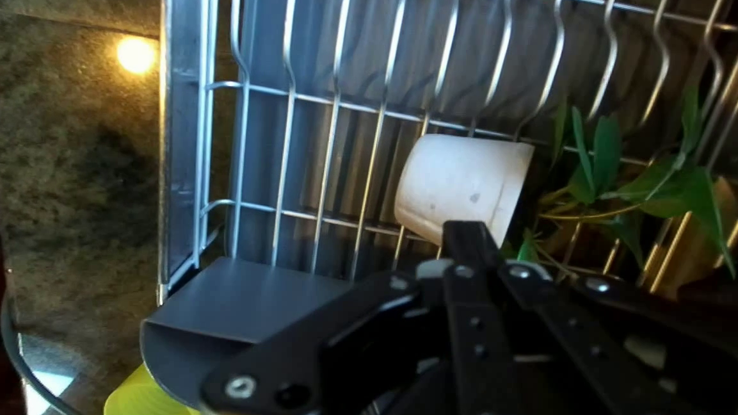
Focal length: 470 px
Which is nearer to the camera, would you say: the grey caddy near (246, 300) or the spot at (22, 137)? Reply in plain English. Between the grey caddy near (246, 300) and the spot at (22, 137), the one that comes first in depth is the grey caddy near (246, 300).
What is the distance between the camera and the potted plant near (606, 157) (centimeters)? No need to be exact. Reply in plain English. The camera's distance to the potted plant near (606, 157) comes out to 28 cm.
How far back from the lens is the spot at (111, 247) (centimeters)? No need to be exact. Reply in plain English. The spot at (111, 247) appears at a camera distance of 42 cm.
